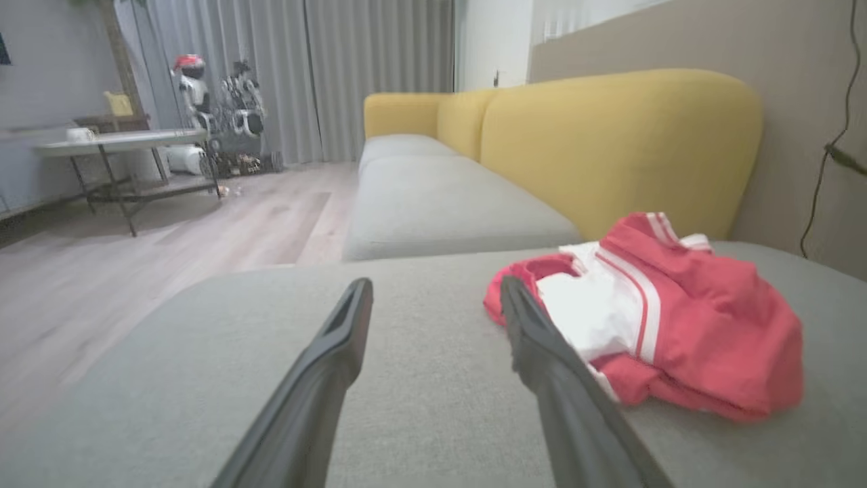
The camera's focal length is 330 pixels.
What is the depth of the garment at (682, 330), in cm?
27.2
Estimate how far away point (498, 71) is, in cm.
219.8
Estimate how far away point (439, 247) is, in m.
0.710
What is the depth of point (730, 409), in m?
0.235
